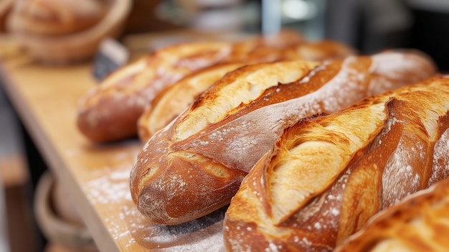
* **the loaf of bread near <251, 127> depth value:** 631 mm
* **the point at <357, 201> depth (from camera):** 534 mm
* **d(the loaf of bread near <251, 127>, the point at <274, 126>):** 21 mm
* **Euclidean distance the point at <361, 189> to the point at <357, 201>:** 9 mm
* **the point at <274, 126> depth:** 639 mm
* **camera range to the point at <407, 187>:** 562 mm
